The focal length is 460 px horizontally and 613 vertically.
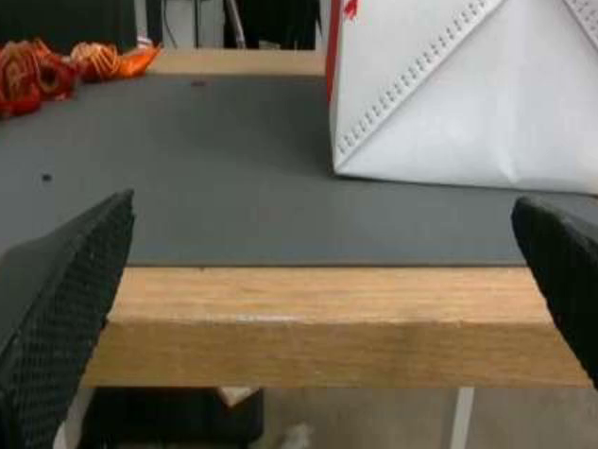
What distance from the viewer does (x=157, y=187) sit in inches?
9.81

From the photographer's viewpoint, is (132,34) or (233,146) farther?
(132,34)

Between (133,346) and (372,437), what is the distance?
118.7 cm

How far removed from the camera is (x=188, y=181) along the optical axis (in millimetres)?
257

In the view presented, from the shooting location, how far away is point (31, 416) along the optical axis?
7.5 cm

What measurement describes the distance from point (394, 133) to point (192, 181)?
0.378ft

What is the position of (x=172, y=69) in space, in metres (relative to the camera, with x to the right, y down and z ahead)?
(-0.167, -0.153, 0.589)

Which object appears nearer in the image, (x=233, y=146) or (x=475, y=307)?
(x=475, y=307)

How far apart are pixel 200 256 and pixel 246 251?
0.062 feet

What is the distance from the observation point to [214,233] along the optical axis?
0.683ft

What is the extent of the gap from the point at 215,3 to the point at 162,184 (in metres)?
2.256

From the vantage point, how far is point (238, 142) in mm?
319

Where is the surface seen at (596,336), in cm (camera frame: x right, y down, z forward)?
(5.9, 1.7, 9.4)

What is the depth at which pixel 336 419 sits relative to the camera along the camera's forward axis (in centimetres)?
128.6

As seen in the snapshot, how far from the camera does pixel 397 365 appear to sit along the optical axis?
162 millimetres

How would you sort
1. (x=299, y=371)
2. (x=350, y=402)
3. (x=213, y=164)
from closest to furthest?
(x=299, y=371) < (x=213, y=164) < (x=350, y=402)

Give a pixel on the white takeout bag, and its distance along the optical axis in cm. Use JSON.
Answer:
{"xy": [519, 34], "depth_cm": 23.6}

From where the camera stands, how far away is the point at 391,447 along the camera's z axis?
123.0 centimetres
